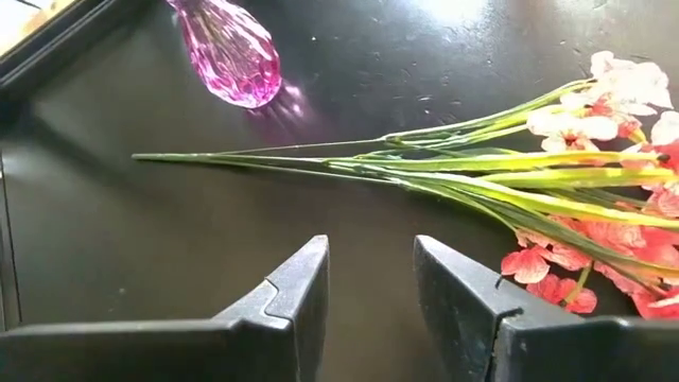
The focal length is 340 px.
Operator: Work out how far the surface at (495, 87) is from the camera's viewpoint.
Robot: 22.1 cm
Operator: Work out how far the surface at (255, 151) is from the camera's viewpoint.
Robot: 25.9 cm
Operator: Work out how far the surface at (178, 119) is from the camera's viewpoint.
Robot: 30.3 cm
Operator: Work out how far the surface at (612, 91) is from the camera's viewpoint.
Robot: 19.3 cm
Operator: Work out how far the surface at (638, 50) is from the camera's viewpoint.
Robot: 20.3 cm
Operator: Work out how far the surface at (603, 73) is from the camera's viewpoint.
Robot: 20.2 cm
Operator: what depth is the surface at (178, 215) at
Robot: 25.6 cm
